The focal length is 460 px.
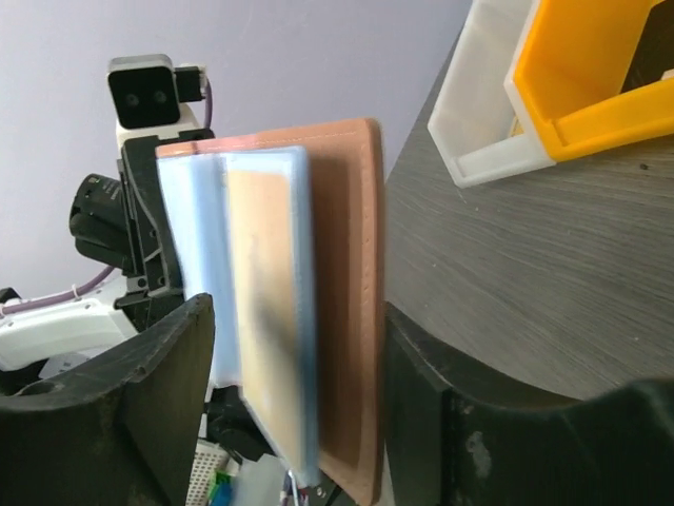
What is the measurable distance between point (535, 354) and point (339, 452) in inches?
8.88

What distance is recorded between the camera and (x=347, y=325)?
12.4cm

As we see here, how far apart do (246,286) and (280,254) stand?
3.3cm

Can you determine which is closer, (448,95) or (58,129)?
(448,95)

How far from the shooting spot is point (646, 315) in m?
0.257

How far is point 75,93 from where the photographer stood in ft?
2.197

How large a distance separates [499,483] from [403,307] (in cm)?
45.4

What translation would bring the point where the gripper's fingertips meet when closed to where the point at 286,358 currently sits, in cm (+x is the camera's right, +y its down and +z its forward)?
(0.0, 1.5, -1.1)

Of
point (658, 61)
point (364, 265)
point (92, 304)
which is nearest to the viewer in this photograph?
point (364, 265)

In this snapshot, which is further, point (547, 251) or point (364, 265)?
point (547, 251)

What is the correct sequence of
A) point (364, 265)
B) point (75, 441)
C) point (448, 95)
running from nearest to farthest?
point (75, 441) → point (364, 265) → point (448, 95)

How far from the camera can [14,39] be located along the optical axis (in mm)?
632

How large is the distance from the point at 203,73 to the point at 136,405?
0.282 metres

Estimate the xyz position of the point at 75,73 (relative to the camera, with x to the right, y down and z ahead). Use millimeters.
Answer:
(-401, -275, 663)

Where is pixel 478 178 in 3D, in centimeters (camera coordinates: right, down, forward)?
(12.3, -6.5, 40.9)

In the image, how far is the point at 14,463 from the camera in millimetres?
47

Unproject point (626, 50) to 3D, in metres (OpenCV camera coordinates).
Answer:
(0.200, -0.141, 0.331)

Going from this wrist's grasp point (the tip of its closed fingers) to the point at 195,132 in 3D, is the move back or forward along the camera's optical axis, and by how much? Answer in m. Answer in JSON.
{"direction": "forward", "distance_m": 0.132}

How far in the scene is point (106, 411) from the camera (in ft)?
0.208

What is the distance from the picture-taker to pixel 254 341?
0.159 meters

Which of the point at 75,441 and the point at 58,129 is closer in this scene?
the point at 75,441

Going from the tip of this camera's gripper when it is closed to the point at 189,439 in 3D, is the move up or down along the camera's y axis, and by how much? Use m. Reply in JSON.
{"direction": "down", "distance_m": 0.030}

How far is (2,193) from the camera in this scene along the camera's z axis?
686mm

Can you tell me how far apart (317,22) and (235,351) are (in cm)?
67.1

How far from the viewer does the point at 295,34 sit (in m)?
0.713

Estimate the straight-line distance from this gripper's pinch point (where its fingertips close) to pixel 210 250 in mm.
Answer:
45
